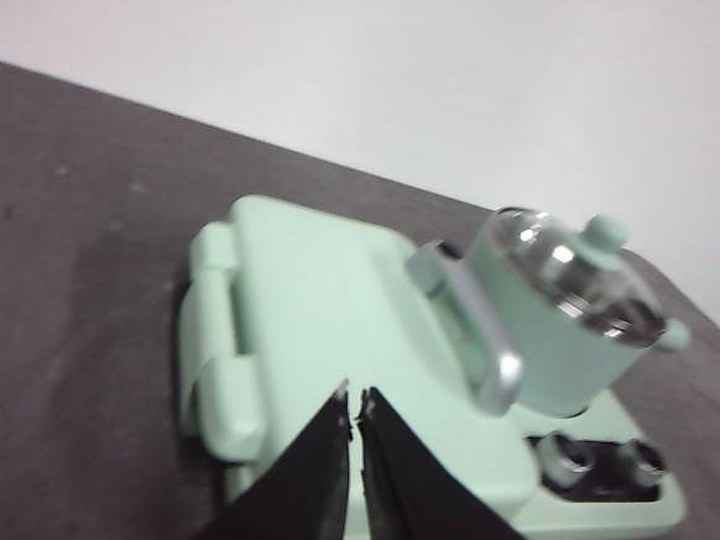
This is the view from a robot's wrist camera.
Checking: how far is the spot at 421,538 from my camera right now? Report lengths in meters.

0.07 m

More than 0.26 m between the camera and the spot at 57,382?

yes

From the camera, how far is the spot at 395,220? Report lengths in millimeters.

732 mm

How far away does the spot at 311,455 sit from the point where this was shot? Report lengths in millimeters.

91 mm

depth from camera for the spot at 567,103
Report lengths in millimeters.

847 mm

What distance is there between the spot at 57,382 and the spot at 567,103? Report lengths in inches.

31 in

